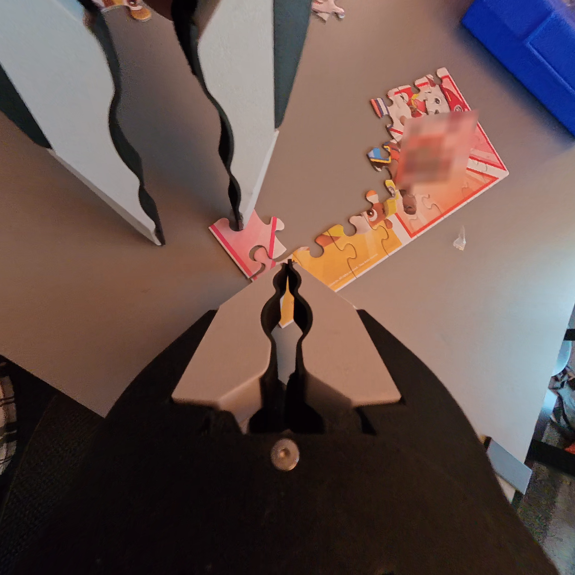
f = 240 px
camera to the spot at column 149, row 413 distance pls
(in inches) It's about 2.4 inches away.
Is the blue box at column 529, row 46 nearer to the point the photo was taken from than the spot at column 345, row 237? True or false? False.
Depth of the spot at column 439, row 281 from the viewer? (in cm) Roughly 19.1 centimetres.
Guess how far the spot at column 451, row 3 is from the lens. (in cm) 24.2 centimetres or so.
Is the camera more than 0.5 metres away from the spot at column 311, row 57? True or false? False.
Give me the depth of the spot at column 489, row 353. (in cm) 19.3 centimetres or so.
